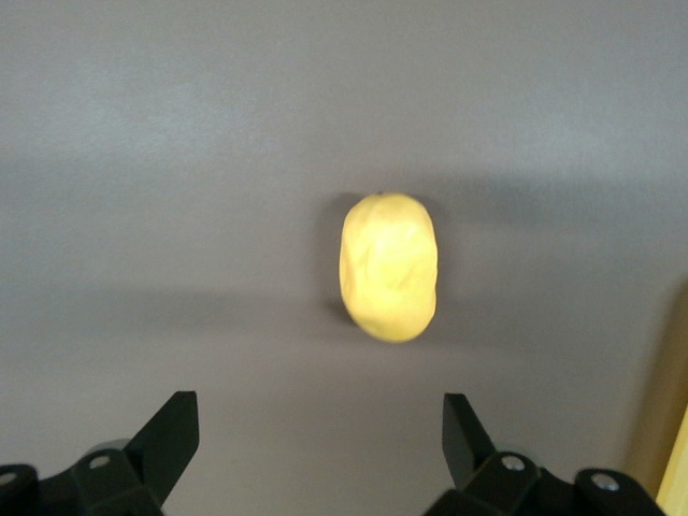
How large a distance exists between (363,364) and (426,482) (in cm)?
10.5

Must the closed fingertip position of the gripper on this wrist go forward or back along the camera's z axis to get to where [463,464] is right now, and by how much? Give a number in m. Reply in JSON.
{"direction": "back", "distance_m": 0.042}

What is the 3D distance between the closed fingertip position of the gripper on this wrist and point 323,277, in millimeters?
122

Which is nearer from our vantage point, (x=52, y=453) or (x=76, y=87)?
(x=76, y=87)

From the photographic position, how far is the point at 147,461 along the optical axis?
0.377 feet

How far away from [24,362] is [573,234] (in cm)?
38.3

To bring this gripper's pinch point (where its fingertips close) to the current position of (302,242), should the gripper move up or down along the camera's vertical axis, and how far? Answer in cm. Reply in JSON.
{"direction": "up", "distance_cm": 7.5}

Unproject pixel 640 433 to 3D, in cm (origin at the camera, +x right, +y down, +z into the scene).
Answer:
(21.0, 12.3, 29.6)

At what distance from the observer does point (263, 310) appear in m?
0.280

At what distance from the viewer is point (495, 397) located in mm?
291

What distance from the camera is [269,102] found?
0.828ft

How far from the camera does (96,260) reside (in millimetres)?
274

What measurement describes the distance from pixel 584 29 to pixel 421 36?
0.311 feet

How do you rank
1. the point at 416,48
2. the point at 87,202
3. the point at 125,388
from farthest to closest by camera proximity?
the point at 125,388 → the point at 87,202 → the point at 416,48

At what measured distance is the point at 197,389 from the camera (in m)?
0.293

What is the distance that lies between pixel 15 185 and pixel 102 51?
10.3cm

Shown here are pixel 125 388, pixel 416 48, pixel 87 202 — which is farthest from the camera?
pixel 125 388

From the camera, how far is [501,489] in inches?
3.72

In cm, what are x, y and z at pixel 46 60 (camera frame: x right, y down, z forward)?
(-18.0, -12.1, 24.8)

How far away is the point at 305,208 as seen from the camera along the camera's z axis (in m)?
0.265

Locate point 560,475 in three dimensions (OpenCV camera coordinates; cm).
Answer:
(15.7, 15.7, 30.4)

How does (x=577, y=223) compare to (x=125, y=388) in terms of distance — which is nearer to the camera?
(x=577, y=223)

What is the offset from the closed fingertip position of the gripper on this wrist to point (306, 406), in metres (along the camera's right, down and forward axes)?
(-0.018, 0.040, 0.131)

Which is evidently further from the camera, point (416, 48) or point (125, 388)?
point (125, 388)

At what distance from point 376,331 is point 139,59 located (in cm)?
21.4

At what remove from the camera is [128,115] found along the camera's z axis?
10.02 inches

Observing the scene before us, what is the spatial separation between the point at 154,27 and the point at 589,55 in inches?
10.15
